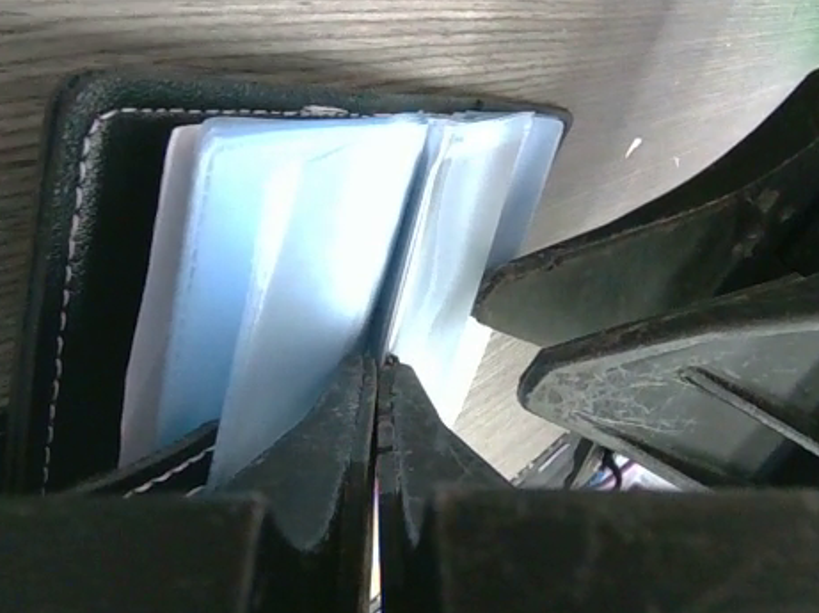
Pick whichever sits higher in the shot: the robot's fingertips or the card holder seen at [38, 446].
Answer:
the robot's fingertips
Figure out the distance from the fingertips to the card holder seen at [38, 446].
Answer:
6.3 cm
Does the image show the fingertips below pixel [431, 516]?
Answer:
no
